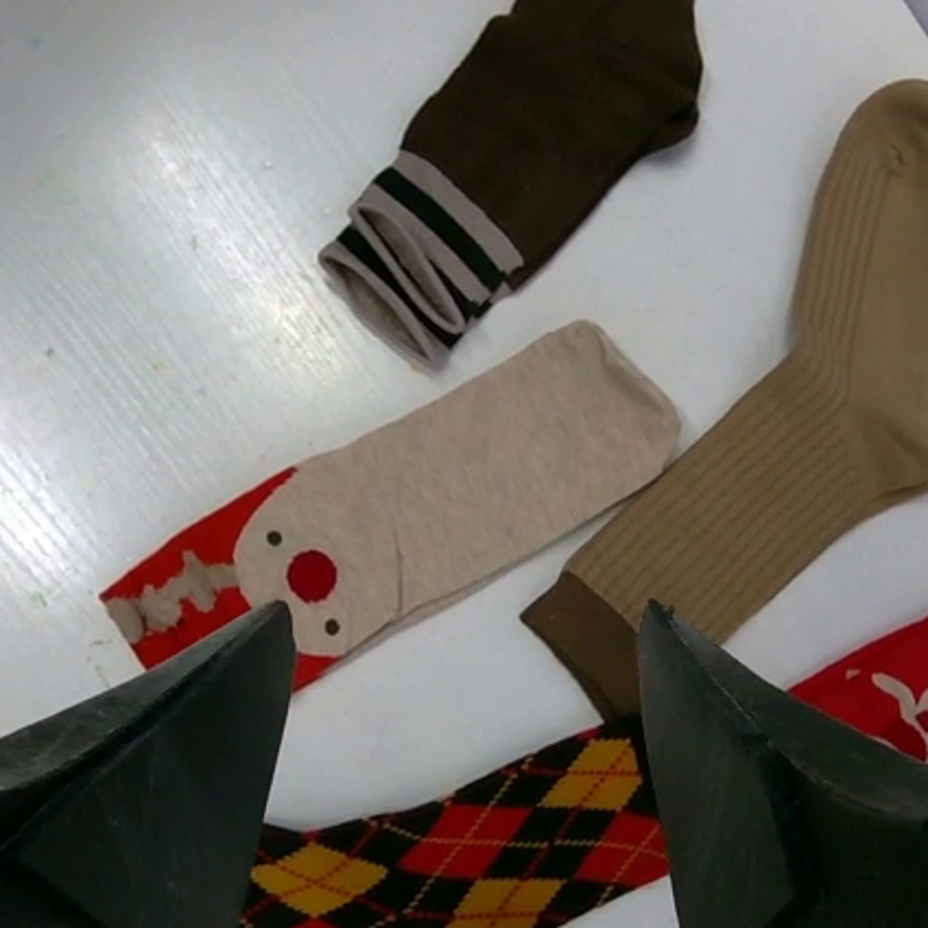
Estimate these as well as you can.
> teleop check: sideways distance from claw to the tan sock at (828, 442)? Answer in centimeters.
right 15.7
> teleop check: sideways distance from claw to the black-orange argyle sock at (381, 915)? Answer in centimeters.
left 4.3
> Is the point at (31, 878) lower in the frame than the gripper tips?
yes
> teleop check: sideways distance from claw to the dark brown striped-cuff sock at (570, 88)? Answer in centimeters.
right 3.7
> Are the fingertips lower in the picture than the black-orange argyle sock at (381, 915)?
no
